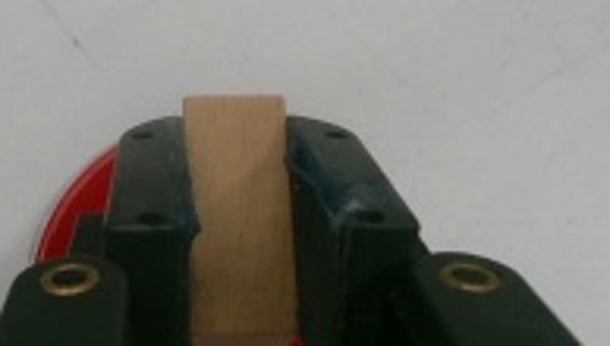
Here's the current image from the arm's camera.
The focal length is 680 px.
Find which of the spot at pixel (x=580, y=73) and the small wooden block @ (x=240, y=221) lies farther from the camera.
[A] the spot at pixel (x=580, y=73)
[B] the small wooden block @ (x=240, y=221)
A
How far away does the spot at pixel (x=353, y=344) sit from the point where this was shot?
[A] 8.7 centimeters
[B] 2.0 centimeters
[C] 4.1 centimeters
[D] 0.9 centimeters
A
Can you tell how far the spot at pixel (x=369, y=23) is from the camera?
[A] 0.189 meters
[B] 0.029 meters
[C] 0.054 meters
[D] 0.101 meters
A
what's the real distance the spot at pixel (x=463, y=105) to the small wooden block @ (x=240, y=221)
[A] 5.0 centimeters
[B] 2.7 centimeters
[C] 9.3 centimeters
C
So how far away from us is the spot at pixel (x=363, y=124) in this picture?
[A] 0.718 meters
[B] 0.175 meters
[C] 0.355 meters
B
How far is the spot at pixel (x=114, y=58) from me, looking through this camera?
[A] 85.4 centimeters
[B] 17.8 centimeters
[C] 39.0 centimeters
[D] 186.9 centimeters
B
